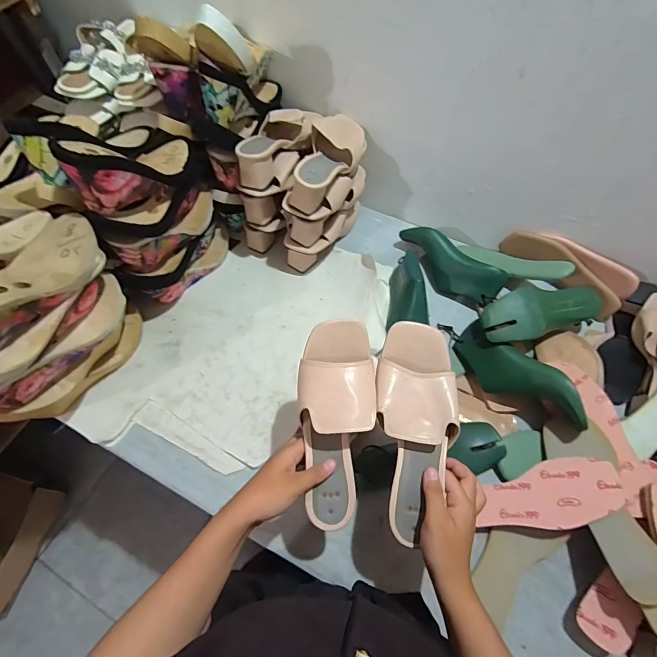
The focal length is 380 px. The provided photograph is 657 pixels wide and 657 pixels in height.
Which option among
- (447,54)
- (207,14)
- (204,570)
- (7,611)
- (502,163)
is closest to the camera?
(204,570)

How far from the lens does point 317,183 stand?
59.0cm

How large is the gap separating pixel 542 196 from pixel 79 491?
151.2 cm

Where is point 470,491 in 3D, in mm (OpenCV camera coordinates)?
(158, 182, 422)

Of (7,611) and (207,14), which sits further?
(7,611)

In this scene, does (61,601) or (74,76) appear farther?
(61,601)

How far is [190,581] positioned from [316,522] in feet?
0.457

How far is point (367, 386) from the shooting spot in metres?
0.441

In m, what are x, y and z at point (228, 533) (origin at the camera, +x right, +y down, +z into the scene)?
(-0.098, 0.202, 0.373)

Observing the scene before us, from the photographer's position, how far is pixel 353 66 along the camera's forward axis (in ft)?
2.123

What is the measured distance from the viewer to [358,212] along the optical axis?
853mm

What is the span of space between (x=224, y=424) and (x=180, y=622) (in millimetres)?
304

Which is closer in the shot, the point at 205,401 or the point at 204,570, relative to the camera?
the point at 204,570

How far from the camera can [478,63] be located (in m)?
0.545

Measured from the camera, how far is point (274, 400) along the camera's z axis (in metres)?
0.640

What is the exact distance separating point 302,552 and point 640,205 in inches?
28.54

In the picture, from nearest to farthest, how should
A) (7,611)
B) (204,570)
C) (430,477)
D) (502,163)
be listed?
1. (204,570)
2. (430,477)
3. (502,163)
4. (7,611)

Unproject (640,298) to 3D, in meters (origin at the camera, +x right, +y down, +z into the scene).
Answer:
(0.545, -0.053, 0.663)

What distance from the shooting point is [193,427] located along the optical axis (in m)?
0.620

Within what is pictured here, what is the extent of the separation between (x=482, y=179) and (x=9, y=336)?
753 mm

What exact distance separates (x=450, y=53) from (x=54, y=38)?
3.025ft

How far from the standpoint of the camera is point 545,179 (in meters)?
0.637

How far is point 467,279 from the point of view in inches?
28.23
